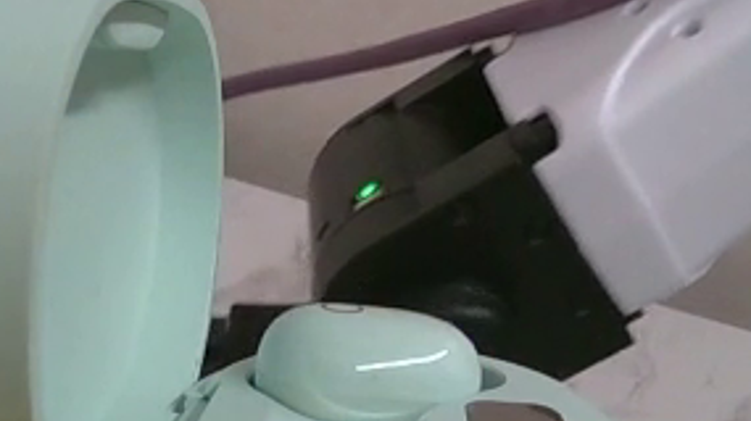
Should the lid be slid right or left to be centred horizontally, assuming the camera doesn't move?
Answer:
right
To place the lid at the earbud, which direction across the image would it travel, left or right?
Answer:
right
If you start at the earbud and move toward the lid in the picture, do you go down or up?
Answer:
up
